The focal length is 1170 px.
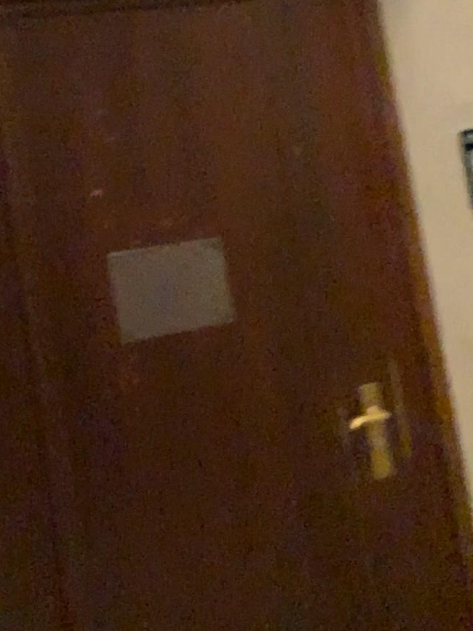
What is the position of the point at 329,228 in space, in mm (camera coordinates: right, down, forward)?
(244, -227, 3092)

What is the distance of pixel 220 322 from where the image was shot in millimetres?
2961

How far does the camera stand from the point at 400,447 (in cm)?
319

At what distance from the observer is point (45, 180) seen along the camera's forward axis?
9.08ft

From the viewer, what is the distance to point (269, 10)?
119 inches

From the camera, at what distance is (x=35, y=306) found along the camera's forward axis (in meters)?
2.76

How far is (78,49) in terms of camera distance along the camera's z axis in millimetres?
2799

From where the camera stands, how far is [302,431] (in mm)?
3057

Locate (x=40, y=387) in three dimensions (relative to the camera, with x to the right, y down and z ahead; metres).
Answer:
(-0.46, 0.17, 2.76)

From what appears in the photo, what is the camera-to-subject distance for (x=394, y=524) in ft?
10.5

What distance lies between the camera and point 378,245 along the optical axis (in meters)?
3.17

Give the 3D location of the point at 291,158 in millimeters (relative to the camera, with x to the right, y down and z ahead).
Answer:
(144, -408, 3041)
